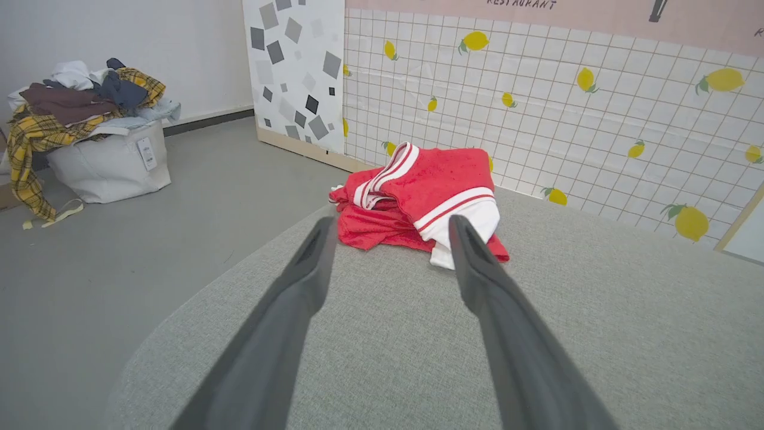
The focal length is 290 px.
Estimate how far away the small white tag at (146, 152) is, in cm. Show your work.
True span ≈ 11.2 cm
Edge pixels: (142, 139), (152, 168)
Span in the image = √((152 - 142)² + (168 - 139)²) = 31 px
Depth = focal length · true span / span in the image = 290 · 11.2 / 31 = 104.8 cm
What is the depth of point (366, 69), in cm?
106.2
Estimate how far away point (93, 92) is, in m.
0.875
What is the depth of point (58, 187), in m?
1.132
